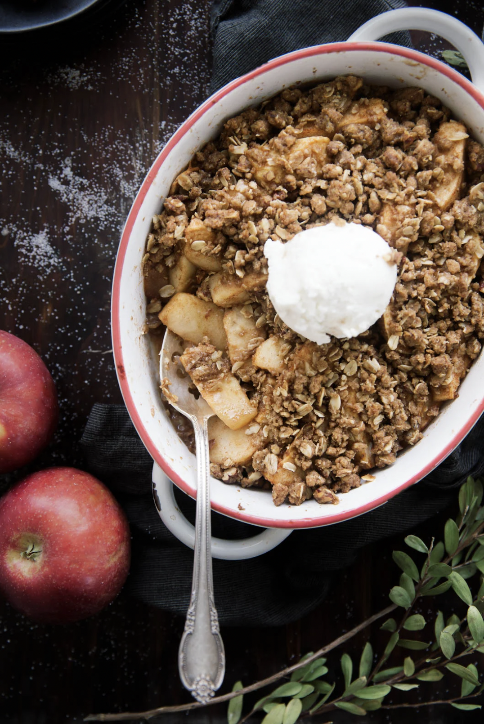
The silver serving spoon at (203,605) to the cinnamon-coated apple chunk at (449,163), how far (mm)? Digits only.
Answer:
260
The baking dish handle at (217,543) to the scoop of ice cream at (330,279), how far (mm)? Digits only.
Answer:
160
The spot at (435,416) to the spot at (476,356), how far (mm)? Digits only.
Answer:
39
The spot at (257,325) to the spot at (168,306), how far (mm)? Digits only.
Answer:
50
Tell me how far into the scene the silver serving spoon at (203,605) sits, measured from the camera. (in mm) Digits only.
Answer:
450
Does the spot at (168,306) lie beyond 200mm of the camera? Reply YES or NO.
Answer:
YES
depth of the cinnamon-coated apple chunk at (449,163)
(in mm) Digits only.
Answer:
462
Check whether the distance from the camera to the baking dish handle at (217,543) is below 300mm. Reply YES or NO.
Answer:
NO
